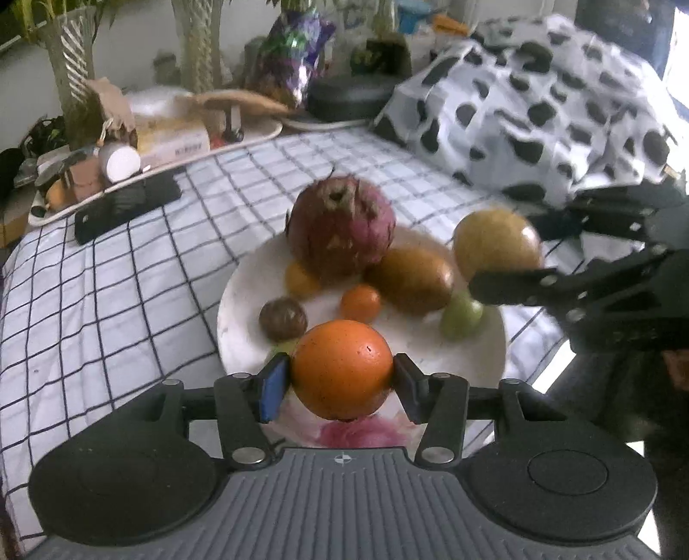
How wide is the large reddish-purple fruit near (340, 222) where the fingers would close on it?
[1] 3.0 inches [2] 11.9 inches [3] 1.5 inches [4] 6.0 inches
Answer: [1]
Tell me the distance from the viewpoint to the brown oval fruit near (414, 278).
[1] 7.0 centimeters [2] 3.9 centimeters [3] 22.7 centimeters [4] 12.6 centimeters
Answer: [3]
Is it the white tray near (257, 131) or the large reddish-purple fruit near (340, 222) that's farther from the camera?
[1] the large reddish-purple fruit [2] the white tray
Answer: [2]
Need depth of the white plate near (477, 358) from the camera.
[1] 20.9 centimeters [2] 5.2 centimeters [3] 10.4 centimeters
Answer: [1]
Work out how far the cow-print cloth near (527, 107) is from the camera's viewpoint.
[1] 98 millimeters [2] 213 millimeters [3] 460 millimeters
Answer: [3]
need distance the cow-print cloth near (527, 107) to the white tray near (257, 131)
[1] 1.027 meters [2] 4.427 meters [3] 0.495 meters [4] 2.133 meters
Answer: [3]
